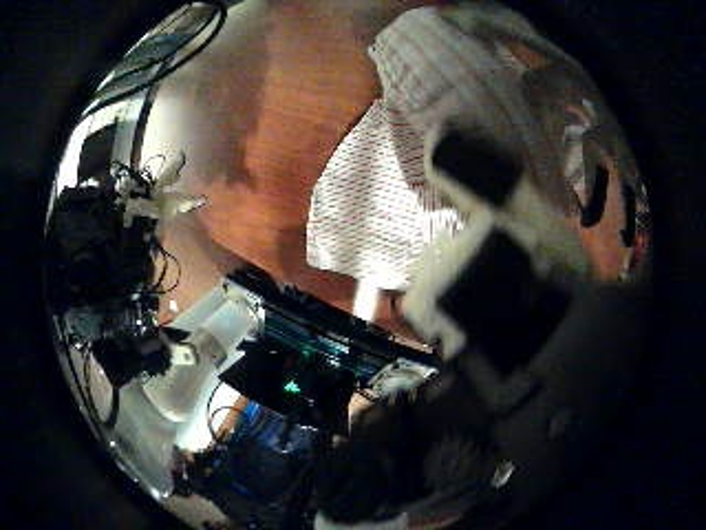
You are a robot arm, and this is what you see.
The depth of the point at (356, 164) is 5.7 inches.
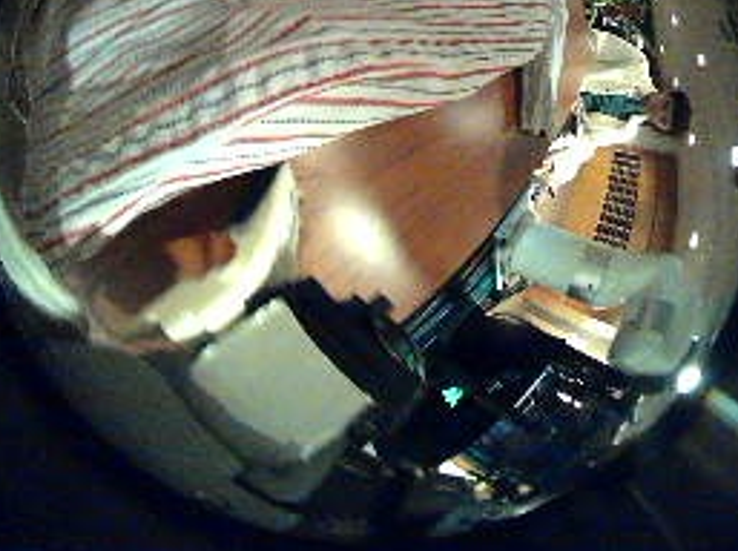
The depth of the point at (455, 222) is 4.8 inches.
